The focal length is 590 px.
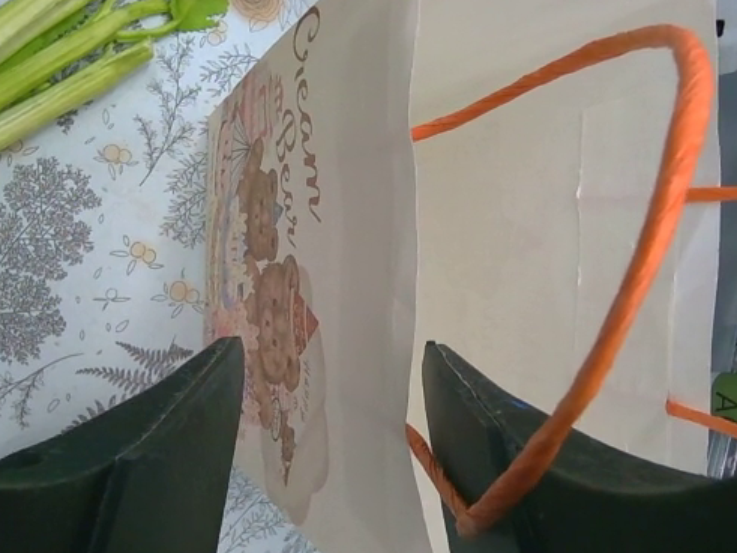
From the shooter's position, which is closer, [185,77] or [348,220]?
[348,220]

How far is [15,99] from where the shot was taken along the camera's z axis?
309 mm

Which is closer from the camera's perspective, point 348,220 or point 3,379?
point 348,220

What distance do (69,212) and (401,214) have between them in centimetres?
28.5

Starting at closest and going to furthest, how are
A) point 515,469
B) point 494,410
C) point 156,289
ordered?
point 515,469 < point 494,410 < point 156,289

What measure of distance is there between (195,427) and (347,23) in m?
0.104

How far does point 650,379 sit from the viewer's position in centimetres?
24.5

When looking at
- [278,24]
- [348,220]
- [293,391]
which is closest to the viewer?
[348,220]

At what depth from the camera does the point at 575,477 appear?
0.220 ft

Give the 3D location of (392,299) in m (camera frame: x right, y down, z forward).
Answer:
(0.005, 0.005, 0.126)

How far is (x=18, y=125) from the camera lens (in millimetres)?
304

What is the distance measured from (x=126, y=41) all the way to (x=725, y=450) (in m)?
0.845

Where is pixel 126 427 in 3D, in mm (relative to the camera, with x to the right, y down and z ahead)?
(-36, 22, 85)

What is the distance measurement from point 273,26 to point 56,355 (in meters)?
0.263

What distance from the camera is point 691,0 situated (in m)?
0.205

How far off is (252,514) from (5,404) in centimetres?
17.9

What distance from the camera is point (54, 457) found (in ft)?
0.238

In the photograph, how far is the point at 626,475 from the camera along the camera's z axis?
0.069 m

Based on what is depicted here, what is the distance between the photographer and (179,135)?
1.232 ft

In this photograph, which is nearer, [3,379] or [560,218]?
[560,218]

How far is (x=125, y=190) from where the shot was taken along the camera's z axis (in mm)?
357

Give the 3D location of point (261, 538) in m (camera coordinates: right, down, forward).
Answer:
(-0.076, 0.186, 0.411)

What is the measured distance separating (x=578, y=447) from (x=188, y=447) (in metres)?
0.058
